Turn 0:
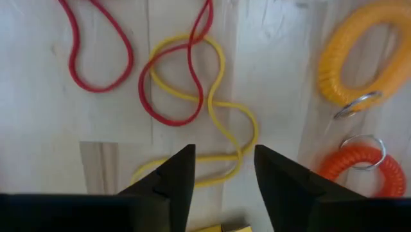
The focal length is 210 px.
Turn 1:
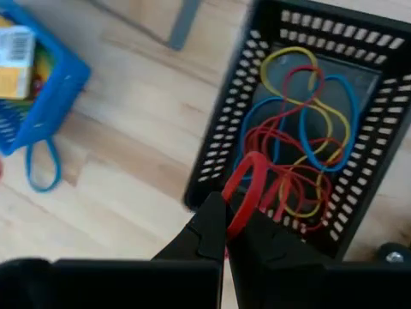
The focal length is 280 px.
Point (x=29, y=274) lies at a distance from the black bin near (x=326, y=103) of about 8.8 in.
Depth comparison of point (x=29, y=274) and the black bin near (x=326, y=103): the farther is the black bin near (x=326, y=103).
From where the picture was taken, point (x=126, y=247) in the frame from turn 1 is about 11.3 in away.
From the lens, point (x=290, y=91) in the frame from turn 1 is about 8.8 in away.
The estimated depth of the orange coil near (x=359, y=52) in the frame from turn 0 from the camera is 4.2 in.
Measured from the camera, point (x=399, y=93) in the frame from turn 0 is 4.5 in away.
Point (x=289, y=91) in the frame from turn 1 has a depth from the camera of 8.8 in.
